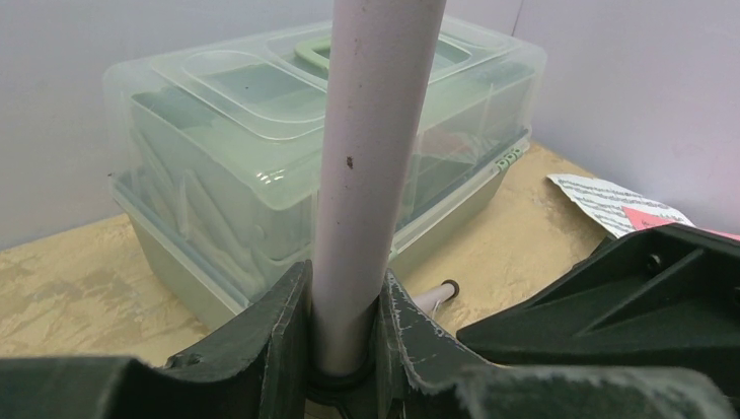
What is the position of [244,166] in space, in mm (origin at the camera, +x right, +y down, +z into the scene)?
(-70, -24, 242)

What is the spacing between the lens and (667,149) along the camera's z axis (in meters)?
0.661

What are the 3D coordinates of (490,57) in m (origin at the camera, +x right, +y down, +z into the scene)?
(0.121, -0.153, 0.437)

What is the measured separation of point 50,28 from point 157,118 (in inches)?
7.00

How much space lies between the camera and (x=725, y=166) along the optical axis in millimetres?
614

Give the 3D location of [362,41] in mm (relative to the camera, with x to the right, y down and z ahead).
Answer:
(-1, -29, 74)

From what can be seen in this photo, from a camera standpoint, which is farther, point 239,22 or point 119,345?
point 239,22

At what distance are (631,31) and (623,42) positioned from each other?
0.016m

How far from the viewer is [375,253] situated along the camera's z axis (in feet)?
0.341

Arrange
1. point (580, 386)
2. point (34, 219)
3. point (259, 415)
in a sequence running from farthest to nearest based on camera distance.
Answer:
point (34, 219), point (259, 415), point (580, 386)

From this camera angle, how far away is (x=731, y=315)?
128mm

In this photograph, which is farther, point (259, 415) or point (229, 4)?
point (229, 4)

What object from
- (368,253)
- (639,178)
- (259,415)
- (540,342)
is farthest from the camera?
(639,178)

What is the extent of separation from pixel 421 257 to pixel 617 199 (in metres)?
0.370

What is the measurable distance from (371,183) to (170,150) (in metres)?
0.237

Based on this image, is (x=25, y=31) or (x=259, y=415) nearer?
(x=259, y=415)

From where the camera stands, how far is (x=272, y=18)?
490 millimetres

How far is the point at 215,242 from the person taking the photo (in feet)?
0.945

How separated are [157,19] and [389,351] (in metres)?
0.445

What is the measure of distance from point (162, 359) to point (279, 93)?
0.240 meters

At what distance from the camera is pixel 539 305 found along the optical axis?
15.0 centimetres

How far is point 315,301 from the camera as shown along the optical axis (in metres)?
0.116

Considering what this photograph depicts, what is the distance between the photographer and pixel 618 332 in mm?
131
